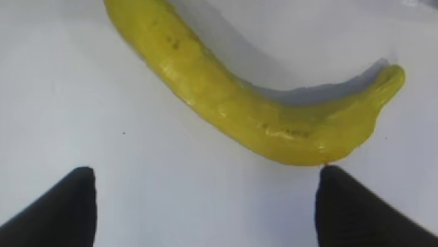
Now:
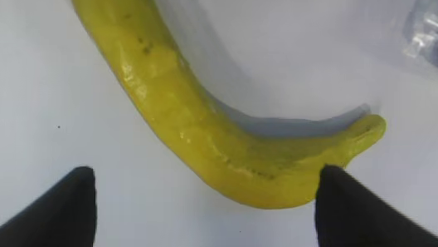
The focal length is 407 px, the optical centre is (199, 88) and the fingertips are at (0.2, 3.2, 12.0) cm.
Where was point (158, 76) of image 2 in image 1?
[188, 65]
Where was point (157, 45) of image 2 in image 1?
[182, 40]
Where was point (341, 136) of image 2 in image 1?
[365, 90]
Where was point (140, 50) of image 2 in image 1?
[170, 47]
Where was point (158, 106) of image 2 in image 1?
[195, 90]
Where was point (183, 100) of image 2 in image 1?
[213, 80]
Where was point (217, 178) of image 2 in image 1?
[259, 144]
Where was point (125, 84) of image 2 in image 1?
[165, 78]
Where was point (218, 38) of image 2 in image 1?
[235, 29]
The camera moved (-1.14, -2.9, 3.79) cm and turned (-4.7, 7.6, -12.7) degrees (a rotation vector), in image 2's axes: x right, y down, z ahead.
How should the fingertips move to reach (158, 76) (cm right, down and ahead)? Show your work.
In image 1: (188, 65)
Lens distortion: small
With the camera's turn undone = (188, 65) rotated by (4.7, -7.6, 12.7) degrees = (143, 23)
Parallax in y = 23 − 76 = -53 px
Pixels from centre = 23 − 88 = -65 px
Depth = (focal length × move down − pixels from centre × move ahead) ÷ parallax = (407 × (-2.9) − (-65) × 3.79) ÷ (-53) = (-1180.3 − (-246.35)) ÷ (-53) = -933.95 ÷ (-53) = 17.6 cm
Right of the camera = (x − centre x) × depth ÷ focal length = (158 − 199) × 17.6 ÷ 407 = -1.8 cm
Down from the camera = (y − centre y) × depth ÷ focal length = (76 − 88) × 17.6 ÷ 407 = -0.5 cm
Offset = (right, down, depth) − fingertips = (-1.8, -0.5, 17.6) − (0.2, 3.2, 12.0) = (-2.0, -3.7, 5.6) cm
Would the fingertips close on that exact spot? no
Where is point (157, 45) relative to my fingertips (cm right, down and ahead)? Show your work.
In image 1: (182, 40)
Lens distortion: small
With the camera's turn undone = (182, 40) rotated by (4.7, -7.6, 12.7) degrees = (142, -4)
Parallax in y = -4 − 45 = -49 px
Pixels from centre = -4 − 88 = -92 px
Depth = (focal length × move down − pixels from centre × move ahead) ÷ parallax = (407 × (-2.9) − (-92) × 3.79) ÷ (-49) = (-1180.3 − (-348.68)) ÷ (-49) = -831.62 ÷ (-49) = 17.0 cm
Right of the camera = (x − centre x) × depth ÷ focal length = (157 − 199) × 17.0 ÷ 407 = -1.8 cm
Down from the camera = (y − centre y) × depth ÷ focal length = (45 − 88) × 17.0 ÷ 407 = -1.8 cm
Offset = (right, down, depth) − fingertips = (-1.8, -1.8, 17.0) − (0.2, 3.2, 12.0) = (-2.0, -5.0, 5.0) cm
Would the fingertips close on that exact spot? no
